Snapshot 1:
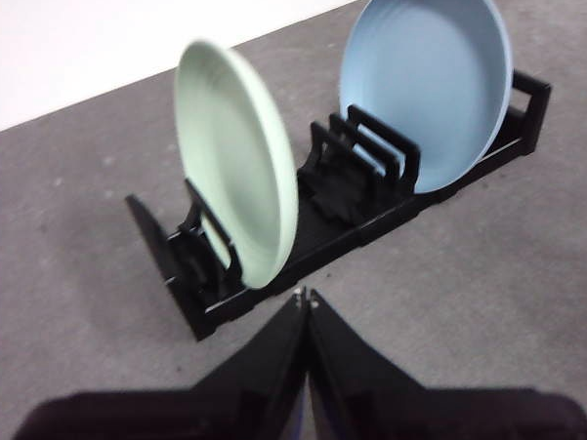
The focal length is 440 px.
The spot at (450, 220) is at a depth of 42.2 centimetres.
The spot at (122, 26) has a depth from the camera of 68.2 centimetres.
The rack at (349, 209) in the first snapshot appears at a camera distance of 42.5 centimetres.
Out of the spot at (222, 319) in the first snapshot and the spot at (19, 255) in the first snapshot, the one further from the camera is the spot at (19, 255) in the first snapshot.
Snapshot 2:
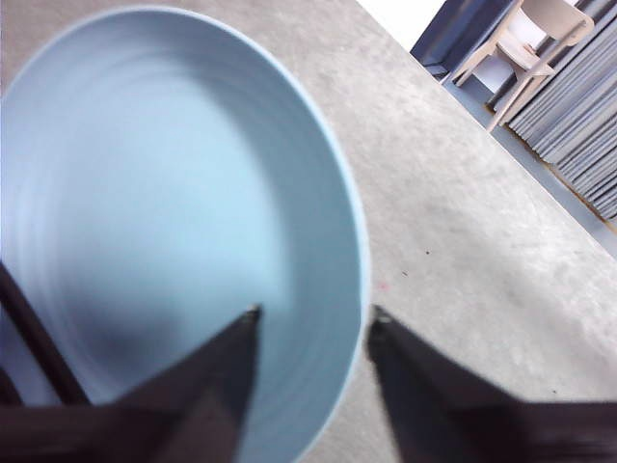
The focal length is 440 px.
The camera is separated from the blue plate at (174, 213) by 19.7 centimetres.
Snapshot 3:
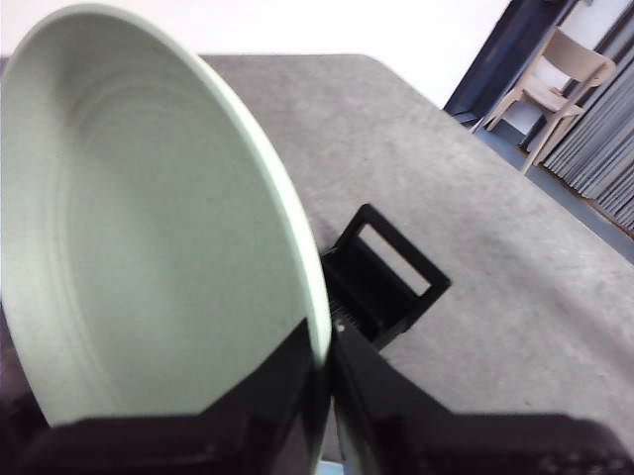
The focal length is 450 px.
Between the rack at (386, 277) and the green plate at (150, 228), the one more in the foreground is the green plate.
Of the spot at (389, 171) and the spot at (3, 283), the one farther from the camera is the spot at (389, 171).
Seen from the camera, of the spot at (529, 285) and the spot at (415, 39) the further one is the spot at (415, 39).
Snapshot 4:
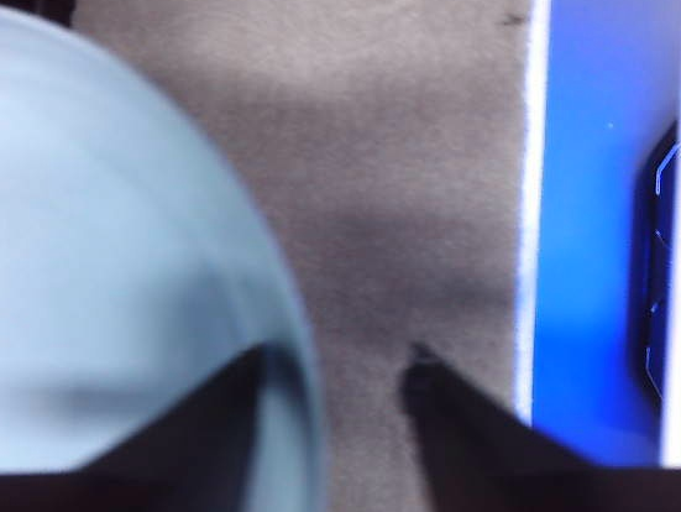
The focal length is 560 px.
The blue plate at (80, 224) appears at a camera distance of 14.1 centimetres.
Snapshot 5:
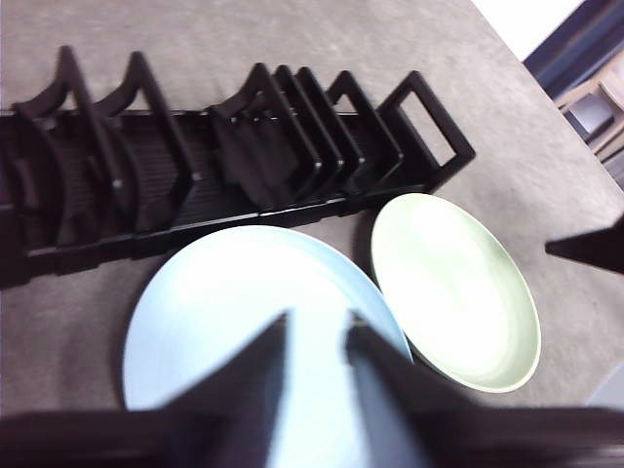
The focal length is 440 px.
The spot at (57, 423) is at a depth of 5.5 centimetres.
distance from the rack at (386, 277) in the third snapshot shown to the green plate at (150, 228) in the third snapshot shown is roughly 31.9 centimetres
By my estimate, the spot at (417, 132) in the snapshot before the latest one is 24.4 centimetres from the camera.
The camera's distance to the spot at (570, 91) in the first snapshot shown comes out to 54.3 centimetres.
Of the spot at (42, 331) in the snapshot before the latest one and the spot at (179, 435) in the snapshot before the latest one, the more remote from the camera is the spot at (42, 331) in the snapshot before the latest one.
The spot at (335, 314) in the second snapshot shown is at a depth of 15.7 centimetres.
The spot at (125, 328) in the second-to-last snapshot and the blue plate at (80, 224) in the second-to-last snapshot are 2.9 centimetres apart.
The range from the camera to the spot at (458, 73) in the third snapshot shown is 150.6 centimetres.
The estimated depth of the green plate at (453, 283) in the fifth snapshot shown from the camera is 44.5 centimetres.
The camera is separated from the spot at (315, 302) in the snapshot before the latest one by 26.9 centimetres.
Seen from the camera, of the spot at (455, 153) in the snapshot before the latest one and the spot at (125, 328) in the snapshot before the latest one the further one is the spot at (455, 153) in the snapshot before the latest one.
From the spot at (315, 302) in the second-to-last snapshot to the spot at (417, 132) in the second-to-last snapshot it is 9.2 centimetres.
